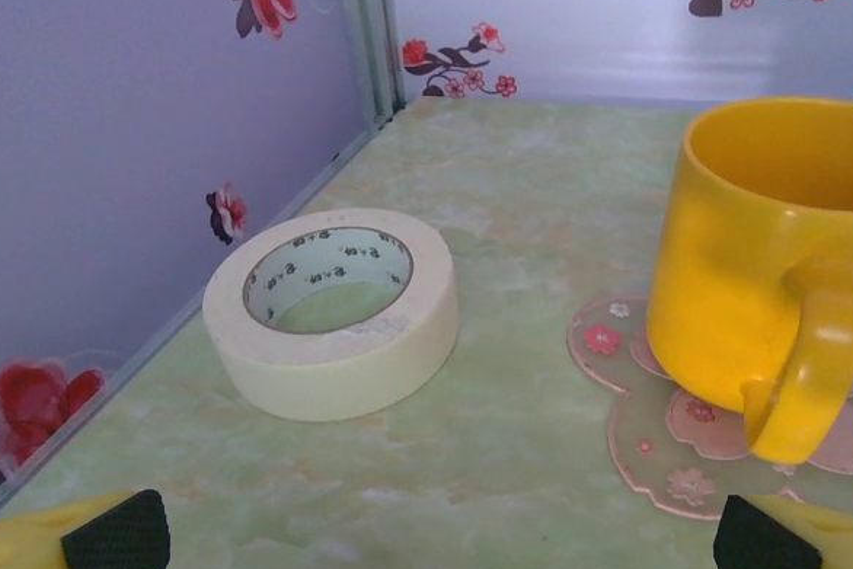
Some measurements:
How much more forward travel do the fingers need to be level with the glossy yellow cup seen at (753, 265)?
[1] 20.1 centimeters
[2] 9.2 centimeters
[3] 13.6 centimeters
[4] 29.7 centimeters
[2]
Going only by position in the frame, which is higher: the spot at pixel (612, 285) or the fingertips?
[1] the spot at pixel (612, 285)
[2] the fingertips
[1]
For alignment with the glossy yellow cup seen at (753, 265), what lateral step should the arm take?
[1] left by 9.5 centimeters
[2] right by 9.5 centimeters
[2]
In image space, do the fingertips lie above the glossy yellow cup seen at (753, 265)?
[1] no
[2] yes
[1]
